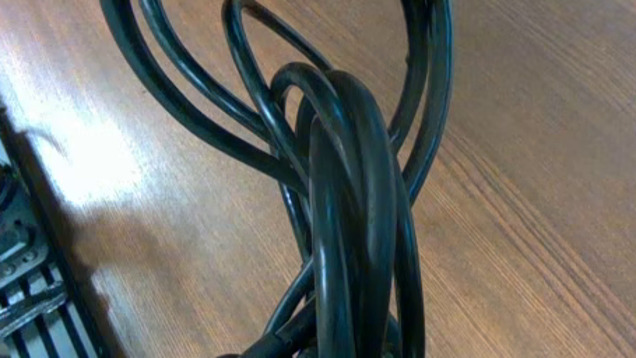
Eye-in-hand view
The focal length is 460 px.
1. Is point <109, 119> set back farther from the camera than point <434, 242>?
Yes.
2. Depth reading at point <38, 45>?
0.573 metres.
3. please estimate depth for point <32, 4>
Roughly 0.608 metres from the viewpoint.
4. Which is closer to where the photo was taken from, point <132, 178> or point <470, 242>?
Point <470, 242> sits closer.
5. Give me the range from the camera to point <264, 46>.
Its depth is about 0.512 metres.
6. dist point <434, 242> to point <109, 119>?
Somewhere around 0.359 metres.
